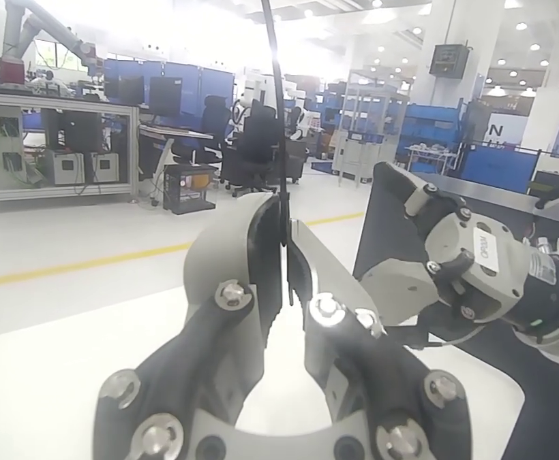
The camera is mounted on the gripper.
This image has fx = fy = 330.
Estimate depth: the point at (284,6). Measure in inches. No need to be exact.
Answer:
about 291 inches
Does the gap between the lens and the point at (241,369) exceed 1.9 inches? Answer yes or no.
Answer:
yes
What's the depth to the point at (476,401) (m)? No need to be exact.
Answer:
about 0.46 meters
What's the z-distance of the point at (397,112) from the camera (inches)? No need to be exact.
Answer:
about 211 inches
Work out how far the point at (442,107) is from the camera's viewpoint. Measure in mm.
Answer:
about 4811 millimeters
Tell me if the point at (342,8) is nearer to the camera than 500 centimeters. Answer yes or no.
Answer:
no
